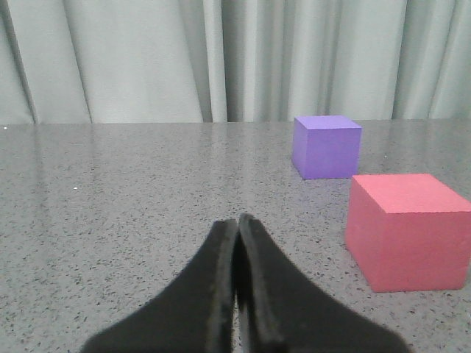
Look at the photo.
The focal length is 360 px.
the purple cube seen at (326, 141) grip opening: 80 millimeters
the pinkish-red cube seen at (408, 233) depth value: 224 millimeters
